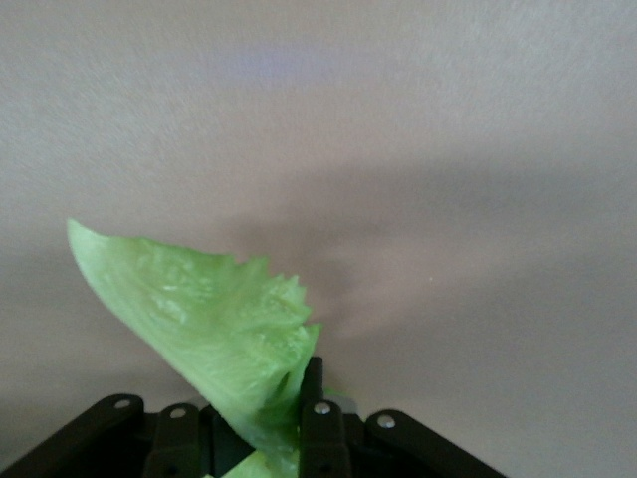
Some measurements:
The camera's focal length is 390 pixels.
Question: Could you estimate how far the lettuce leaf near 214,330 is from the camera, in m?
Answer: 0.128 metres

Question: Could you estimate how far the surface at 463,355 is from the camera, in m?
Answer: 0.169 metres

Question: Could you estimate how far the surface at 322,59 is from the camera, in m?
Answer: 0.140 metres

